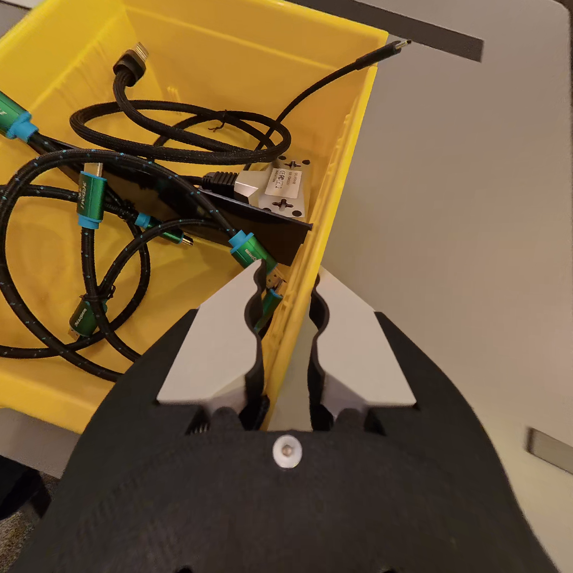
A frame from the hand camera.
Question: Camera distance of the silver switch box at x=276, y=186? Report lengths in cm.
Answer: The camera is 17.7 centimetres from the silver switch box at x=276, y=186.

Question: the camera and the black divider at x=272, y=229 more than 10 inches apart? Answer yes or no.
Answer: No.

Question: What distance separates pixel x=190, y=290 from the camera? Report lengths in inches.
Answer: 7.9 inches.

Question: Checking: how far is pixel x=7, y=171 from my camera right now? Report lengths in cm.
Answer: Pixel x=7, y=171 sits about 14.6 centimetres away.

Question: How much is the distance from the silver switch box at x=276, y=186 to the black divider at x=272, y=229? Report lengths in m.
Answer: ~0.042 metres

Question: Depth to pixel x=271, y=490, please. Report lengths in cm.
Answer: Somewhere near 4.4 centimetres.

